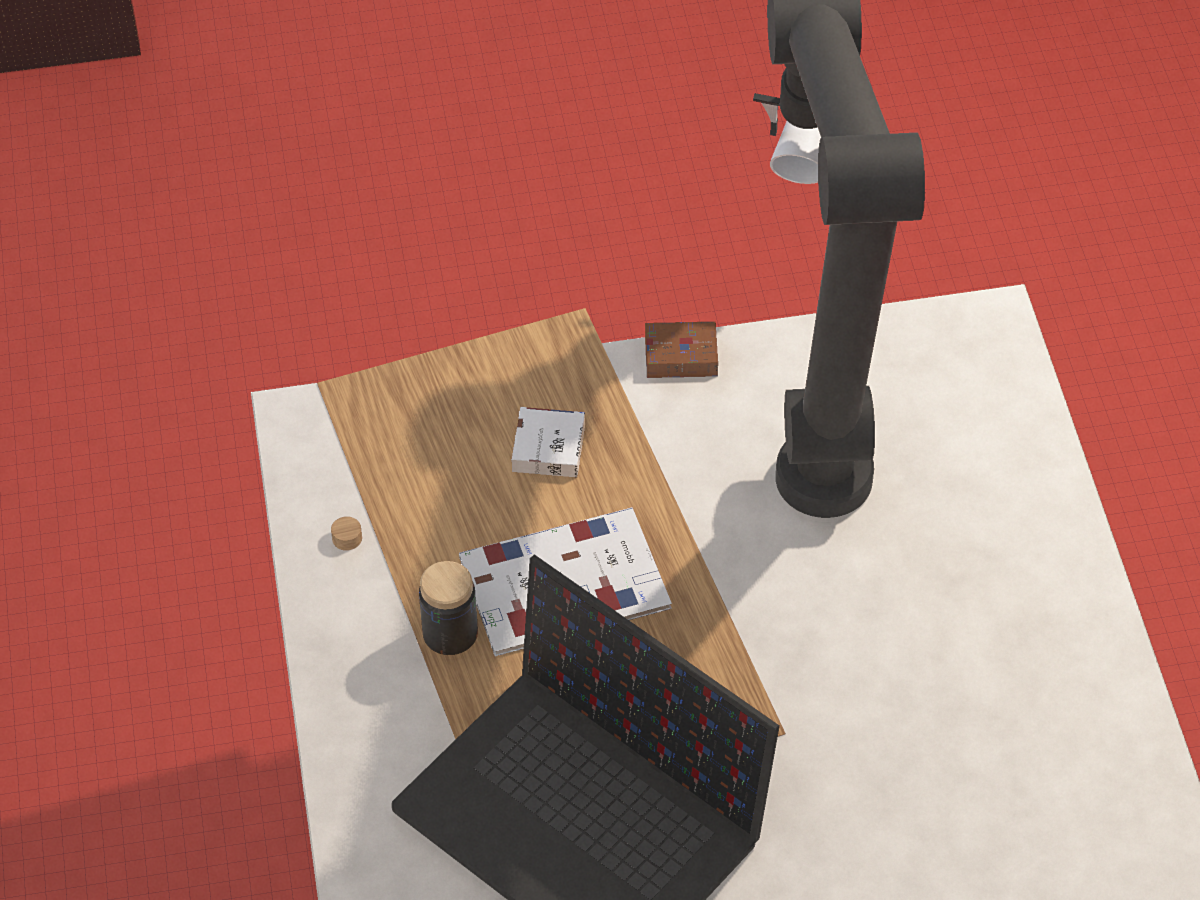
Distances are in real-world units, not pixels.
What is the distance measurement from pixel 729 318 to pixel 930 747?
1501 mm

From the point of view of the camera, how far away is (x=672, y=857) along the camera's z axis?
127.08 inches

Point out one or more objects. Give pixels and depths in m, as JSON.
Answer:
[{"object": "laptop", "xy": [598, 766], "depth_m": 3.300}, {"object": "cylinder", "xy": [346, 533], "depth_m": 3.494}]

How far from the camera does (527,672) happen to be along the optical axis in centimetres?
336.7

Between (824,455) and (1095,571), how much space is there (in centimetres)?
35.8

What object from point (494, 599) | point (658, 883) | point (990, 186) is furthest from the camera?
point (990, 186)

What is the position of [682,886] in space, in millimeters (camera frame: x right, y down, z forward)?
(91, 483, 3206)

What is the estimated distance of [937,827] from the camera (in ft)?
10.714

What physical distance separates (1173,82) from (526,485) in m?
1.956

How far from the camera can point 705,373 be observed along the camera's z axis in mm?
3660

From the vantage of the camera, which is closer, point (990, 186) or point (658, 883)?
point (658, 883)

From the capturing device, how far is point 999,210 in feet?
15.929

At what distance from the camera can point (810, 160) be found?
3.607m

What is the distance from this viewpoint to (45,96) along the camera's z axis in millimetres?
5029

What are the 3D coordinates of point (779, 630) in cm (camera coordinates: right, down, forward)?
(21.2, 21.4, 343.0)

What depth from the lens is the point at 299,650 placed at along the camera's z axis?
341.6cm

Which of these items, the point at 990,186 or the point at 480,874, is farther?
the point at 990,186

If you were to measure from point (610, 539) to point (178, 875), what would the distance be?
3.226 feet
